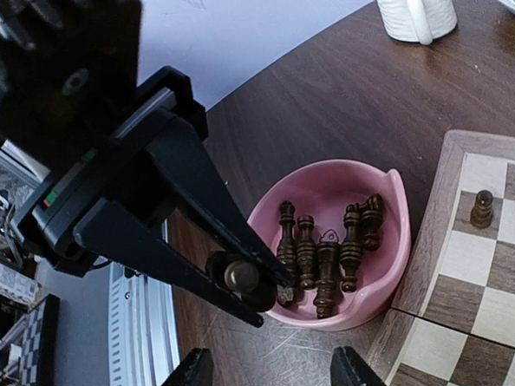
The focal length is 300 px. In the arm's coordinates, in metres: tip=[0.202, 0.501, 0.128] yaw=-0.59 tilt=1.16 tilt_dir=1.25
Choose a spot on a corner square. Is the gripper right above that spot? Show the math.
Corner square: pixel (502, 317)
Spot straight below the gripper: (358, 377)
Error right in the picture ≈ 0.095 m
Error up in the picture ≈ 0.011 m
Picture right, in the arm's axes = (cos(yaw), sin(yaw)) = (cos(-0.59), sin(-0.59)) = (0.831, -0.556)
Picture up, in the arm's axes = (-sin(yaw), cos(yaw)) = (0.556, 0.831)
Move = error right × picture right + error up × picture up = 0.095 × (0.831, -0.556) + 0.011 × (0.556, 0.831) = (0.085, -0.044) m
Target = tip + move = (0.202, 0.501) + (0.085, -0.044) = (0.287, 0.457) m
Distance to move = √(0.085² + (-0.044)²) = 0.096 m
Lined up (within 0.02 m)? 0.096 ≥ 0.02, so no
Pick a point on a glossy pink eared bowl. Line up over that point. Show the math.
Glossy pink eared bowl: pixel (321, 188)
Spot straight below the gripper: (358, 377)
Error right in the picture ≈ -0.002 m
Error up in the picture ≈ 0.148 m
Picture right, in the arm's axes = (cos(yaw), sin(yaw)) = (cos(-0.59), sin(-0.59)) = (0.831, -0.556)
Picture up, in the arm's axes = (-sin(yaw), cos(yaw)) = (0.556, 0.831)
Move = error right × picture right + error up × picture up = -0.002 × (0.831, -0.556) + 0.148 × (0.556, 0.831) = (0.081, 0.124) m
Target = tip + move = (0.202, 0.501) + (0.081, 0.124) = (0.283, 0.625) m
Distance to move = √(0.081² + 0.124²) = 0.148 m
Lined up already (within 0.02 m)? 0.148 ≥ 0.02, so no
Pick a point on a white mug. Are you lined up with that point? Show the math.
White mug: pixel (423, 28)
Spot straight below the gripper: (358, 377)
Error right in the picture ≈ 0.160 m
Error up in the picture ≈ 0.285 m
Picture right, in the arm's axes = (cos(yaw), sin(yaw)) = (cos(-0.59), sin(-0.59)) = (0.831, -0.556)
Picture up, in the arm's axes = (-sin(yaw), cos(yaw)) = (0.556, 0.831)
Move = error right × picture right + error up × picture up = 0.160 × (0.831, -0.556) + 0.285 × (0.556, 0.831) = (0.291, 0.148) m
Target = tip + move = (0.202, 0.501) + (0.291, 0.148) = (0.493, 0.649) m
Distance to move = √(0.291² + 0.148²) = 0.326 m
Lined up (within 0.02 m)? 0.326 ≥ 0.02, so no
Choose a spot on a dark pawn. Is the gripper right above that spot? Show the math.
Dark pawn: pixel (352, 249)
Spot straight below the gripper: (358, 377)
Error right in the picture ≈ 0.014 m (as if seen from straight overhead; perspective puts the point's pixel left of the landing spot)
Error up in the picture ≈ 0.083 m
Picture right, in the arm's axes = (cos(yaw), sin(yaw)) = (cos(-0.59), sin(-0.59)) = (0.831, -0.556)
Picture up, in the arm's axes = (-sin(yaw), cos(yaw)) = (0.556, 0.831)
Move = error right × picture right + error up × picture up = 0.014 × (0.831, -0.556) + 0.083 × (0.556, 0.831) = (0.058, 0.061) m
Target = tip + move = (0.202, 0.501) + (0.058, 0.061) = (0.260, 0.562) m
Distance to move = √(0.058² + 0.061²) = 0.084 m
Lined up (within 0.02 m)? 0.084 ≥ 0.02, so no
